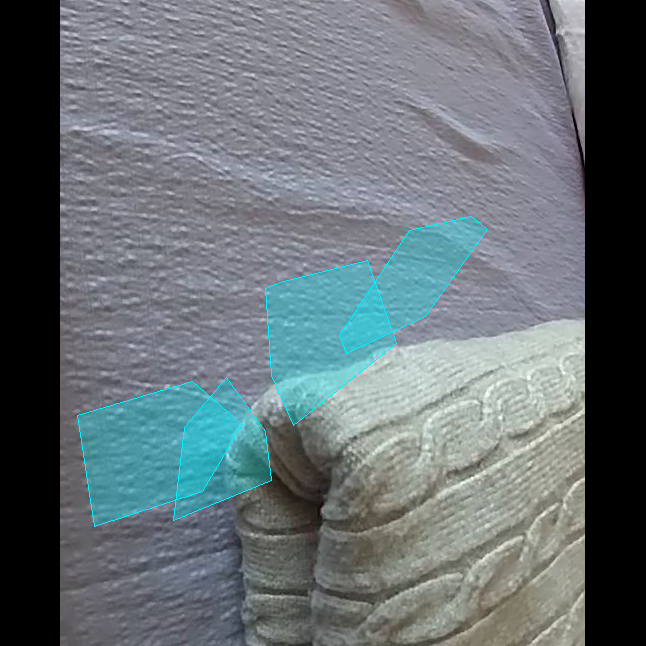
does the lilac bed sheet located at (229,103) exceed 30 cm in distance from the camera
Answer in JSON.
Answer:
{"answer": false}
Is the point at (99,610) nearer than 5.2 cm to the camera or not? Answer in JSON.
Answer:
{"answer": false}
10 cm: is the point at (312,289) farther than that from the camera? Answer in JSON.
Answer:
{"answer": true}
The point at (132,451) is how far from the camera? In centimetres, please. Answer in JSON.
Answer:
{"answer_cm": 12.3}
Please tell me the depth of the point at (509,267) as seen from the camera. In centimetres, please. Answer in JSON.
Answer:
{"answer_cm": 23.6}
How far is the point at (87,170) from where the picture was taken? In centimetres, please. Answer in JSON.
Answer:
{"answer_cm": 12.1}
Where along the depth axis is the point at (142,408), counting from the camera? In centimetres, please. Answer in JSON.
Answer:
{"answer_cm": 12.5}
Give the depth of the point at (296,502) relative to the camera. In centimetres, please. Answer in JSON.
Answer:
{"answer_cm": 12.8}
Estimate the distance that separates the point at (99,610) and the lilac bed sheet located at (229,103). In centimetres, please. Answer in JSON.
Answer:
{"answer_cm": 12.3}
